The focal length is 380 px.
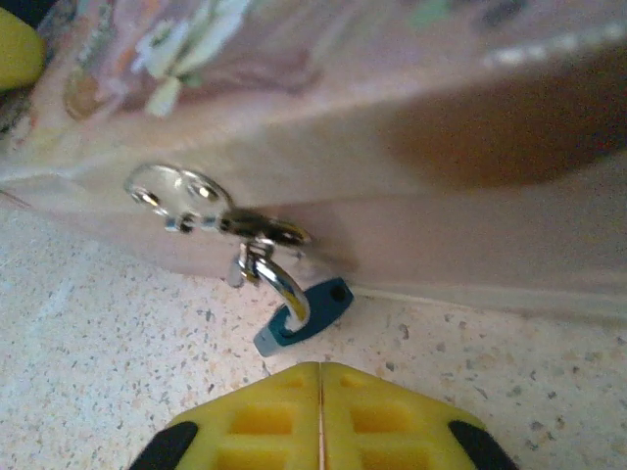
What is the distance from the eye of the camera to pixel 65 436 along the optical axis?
0.18 metres

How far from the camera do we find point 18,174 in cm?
9.0

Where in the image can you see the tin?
(392, 147)

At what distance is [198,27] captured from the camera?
2.73 inches

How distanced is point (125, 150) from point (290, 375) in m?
0.06

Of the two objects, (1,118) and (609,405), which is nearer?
(609,405)

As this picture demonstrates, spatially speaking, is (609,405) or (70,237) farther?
(70,237)

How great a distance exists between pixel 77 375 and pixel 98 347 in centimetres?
1.8

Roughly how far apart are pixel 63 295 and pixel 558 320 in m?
0.26

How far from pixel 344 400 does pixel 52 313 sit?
0.24m

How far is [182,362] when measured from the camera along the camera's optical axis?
15.6cm

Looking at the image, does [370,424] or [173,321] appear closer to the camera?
[370,424]

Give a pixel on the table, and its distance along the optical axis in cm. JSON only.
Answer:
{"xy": [99, 324], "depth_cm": 20.2}

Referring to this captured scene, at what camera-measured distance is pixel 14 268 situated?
30.3 centimetres

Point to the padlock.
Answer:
(306, 313)

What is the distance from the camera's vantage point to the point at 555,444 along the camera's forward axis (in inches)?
3.29

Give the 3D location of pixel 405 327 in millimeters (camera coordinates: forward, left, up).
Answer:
(112, -26, -26)

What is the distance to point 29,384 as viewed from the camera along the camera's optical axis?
21.6 cm

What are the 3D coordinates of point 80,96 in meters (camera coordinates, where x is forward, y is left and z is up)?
(0.091, 0.056, 0.034)

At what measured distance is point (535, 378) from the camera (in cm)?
9.0
